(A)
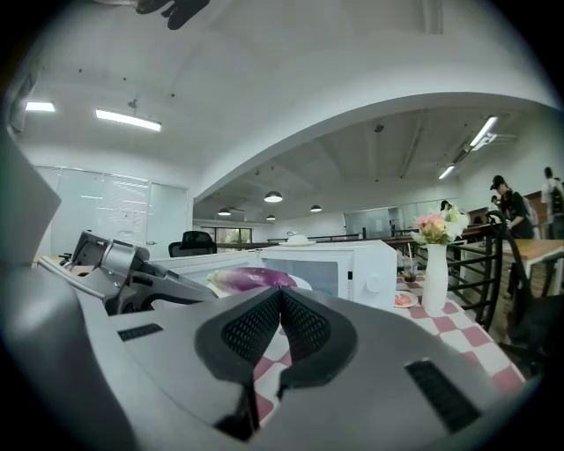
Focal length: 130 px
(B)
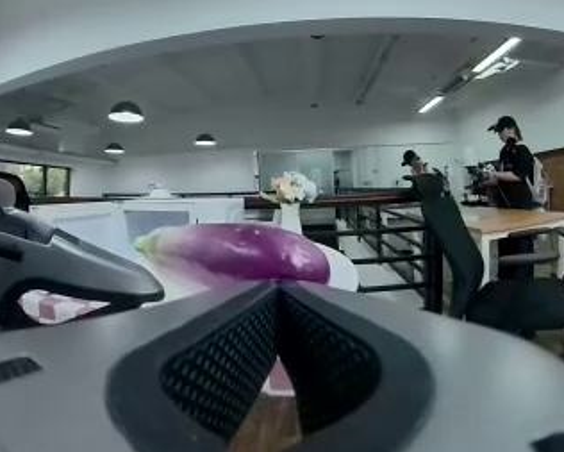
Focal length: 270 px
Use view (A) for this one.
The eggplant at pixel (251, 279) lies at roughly 15.1 cm from the camera.
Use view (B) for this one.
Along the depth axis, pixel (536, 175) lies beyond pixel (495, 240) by 49.3 cm.
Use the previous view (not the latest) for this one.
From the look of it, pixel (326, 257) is 35.9 cm from the camera.
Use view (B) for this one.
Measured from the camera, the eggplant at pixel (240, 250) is 15.4 cm away.
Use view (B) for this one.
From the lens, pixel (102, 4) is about 152.6 cm away.
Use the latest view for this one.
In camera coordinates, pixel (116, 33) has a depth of 157.3 cm.
